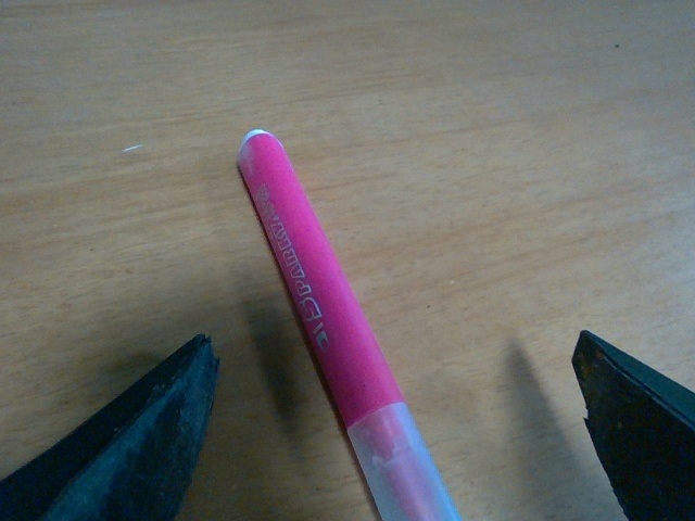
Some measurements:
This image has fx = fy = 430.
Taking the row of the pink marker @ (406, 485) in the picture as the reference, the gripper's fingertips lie above it.
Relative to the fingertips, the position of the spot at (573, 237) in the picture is higher.
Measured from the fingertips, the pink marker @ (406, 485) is 1.2 inches away.
